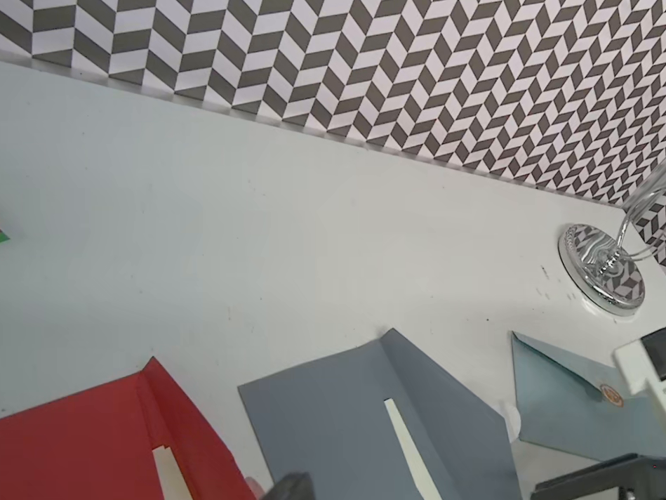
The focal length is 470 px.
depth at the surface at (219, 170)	48.4 centimeters
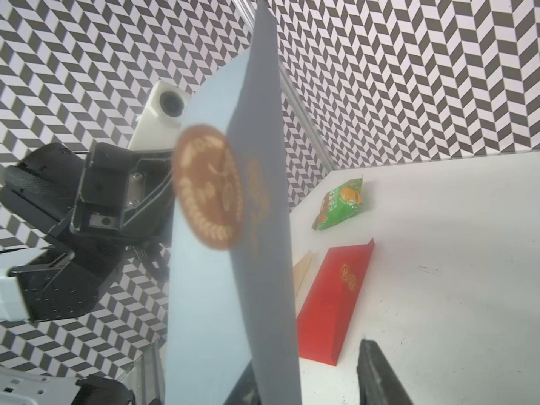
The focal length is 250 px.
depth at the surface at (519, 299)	24.2 centimeters
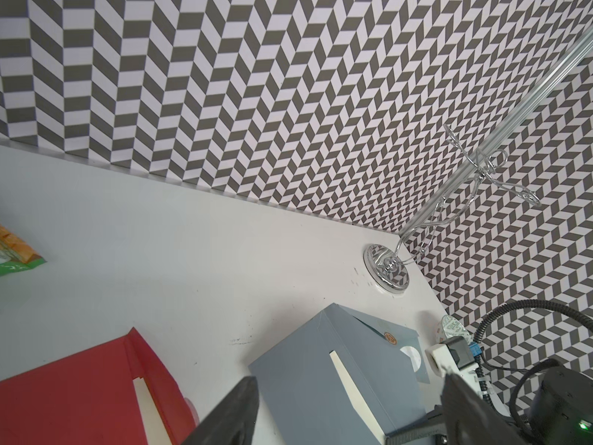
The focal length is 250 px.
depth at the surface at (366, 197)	69.0 centimeters
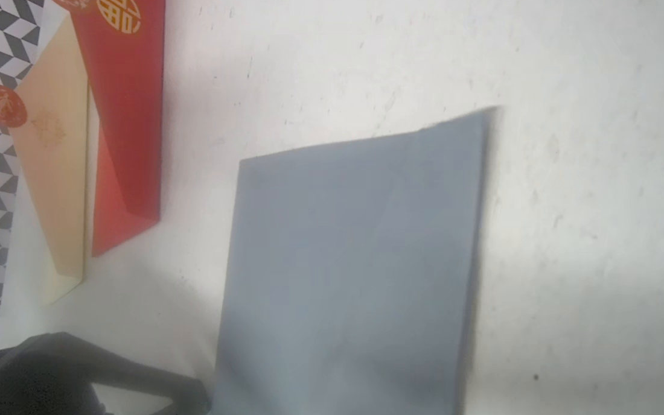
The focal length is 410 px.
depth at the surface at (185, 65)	22.2 centimeters
